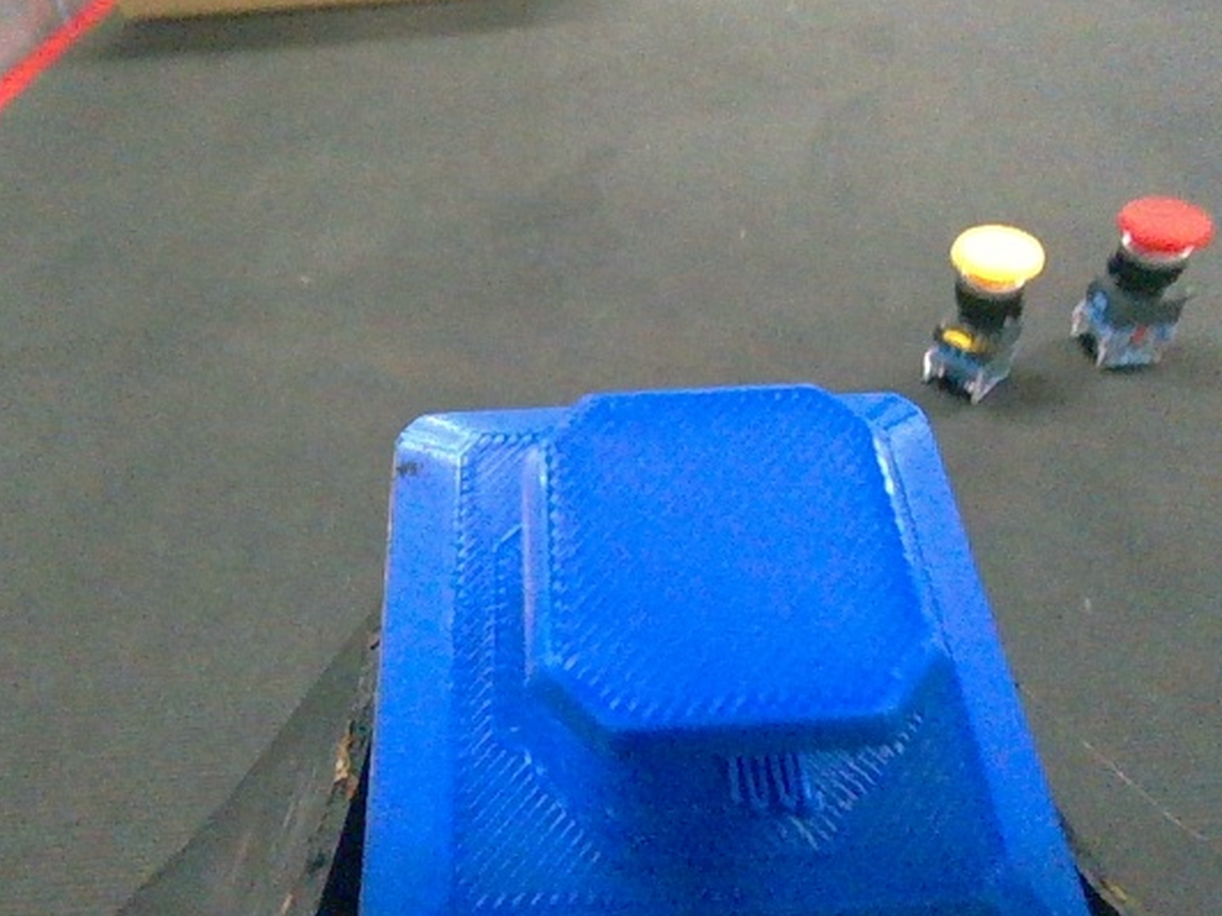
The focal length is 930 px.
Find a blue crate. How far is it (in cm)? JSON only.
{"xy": [700, 693], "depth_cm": 5.9}
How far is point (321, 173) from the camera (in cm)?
73.0
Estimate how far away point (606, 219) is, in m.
0.64
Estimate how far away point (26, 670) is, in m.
0.39
